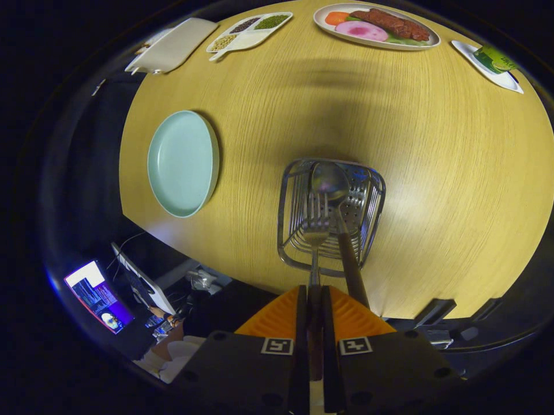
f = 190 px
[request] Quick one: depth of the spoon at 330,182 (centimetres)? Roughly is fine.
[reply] 20 centimetres
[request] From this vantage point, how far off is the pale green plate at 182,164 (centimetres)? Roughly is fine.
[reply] 32 centimetres
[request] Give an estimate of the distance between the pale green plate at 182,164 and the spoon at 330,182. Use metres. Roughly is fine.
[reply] 0.28 metres
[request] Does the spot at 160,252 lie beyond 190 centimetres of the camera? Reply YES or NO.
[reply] NO
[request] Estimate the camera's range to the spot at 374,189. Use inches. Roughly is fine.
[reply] 8 inches
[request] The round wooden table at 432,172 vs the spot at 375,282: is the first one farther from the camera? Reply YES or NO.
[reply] NO
